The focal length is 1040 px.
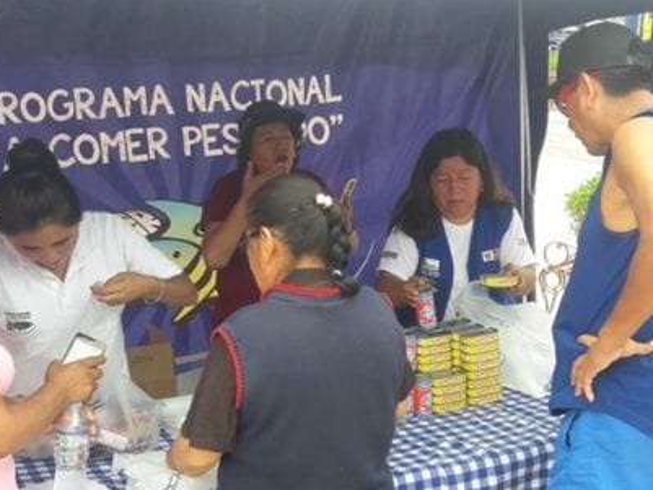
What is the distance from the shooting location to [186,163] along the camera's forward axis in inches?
162

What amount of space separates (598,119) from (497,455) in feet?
2.76

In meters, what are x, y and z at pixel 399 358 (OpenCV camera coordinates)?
(0.14, 0.22, 1.99)

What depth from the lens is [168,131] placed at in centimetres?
407

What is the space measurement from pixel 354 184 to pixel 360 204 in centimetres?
10

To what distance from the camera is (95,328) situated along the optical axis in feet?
8.80

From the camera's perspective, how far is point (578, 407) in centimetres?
234

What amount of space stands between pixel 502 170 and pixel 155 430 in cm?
279

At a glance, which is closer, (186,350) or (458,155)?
(458,155)

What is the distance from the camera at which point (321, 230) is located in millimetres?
1890

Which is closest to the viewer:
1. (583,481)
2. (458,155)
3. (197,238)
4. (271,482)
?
(271,482)

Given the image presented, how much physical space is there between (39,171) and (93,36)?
1.49 m

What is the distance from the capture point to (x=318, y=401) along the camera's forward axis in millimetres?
1832

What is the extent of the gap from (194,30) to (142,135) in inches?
18.1

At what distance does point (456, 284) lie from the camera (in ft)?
11.3

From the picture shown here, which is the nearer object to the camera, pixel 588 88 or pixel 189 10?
pixel 588 88

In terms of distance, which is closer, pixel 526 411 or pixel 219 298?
pixel 526 411

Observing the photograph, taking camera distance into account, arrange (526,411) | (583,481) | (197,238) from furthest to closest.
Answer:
(197,238), (526,411), (583,481)

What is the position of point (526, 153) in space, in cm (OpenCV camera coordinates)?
(96, -44, 494)

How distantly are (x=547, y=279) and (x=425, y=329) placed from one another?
280 centimetres

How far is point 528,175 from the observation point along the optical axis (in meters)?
4.96

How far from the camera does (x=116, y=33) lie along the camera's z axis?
12.8 feet

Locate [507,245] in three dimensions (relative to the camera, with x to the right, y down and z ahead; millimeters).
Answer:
(613, 0, 3502)
